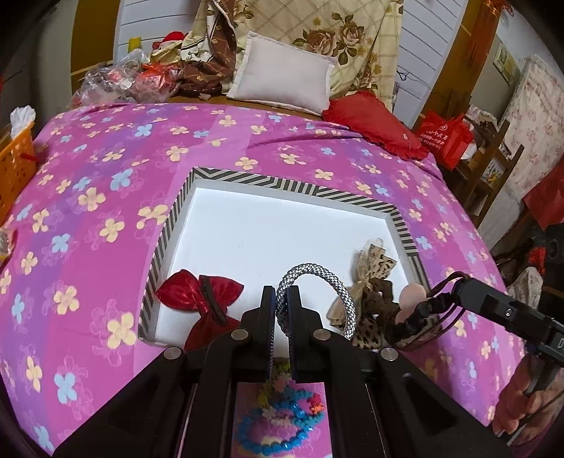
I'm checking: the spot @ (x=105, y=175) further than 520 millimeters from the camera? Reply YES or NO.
NO

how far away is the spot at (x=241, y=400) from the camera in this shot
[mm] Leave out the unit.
148

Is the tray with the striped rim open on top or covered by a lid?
It is open on top, with no lid.

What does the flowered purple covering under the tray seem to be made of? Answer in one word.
Fabric

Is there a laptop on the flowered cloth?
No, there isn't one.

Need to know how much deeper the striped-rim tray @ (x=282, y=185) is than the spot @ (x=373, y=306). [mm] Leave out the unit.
92

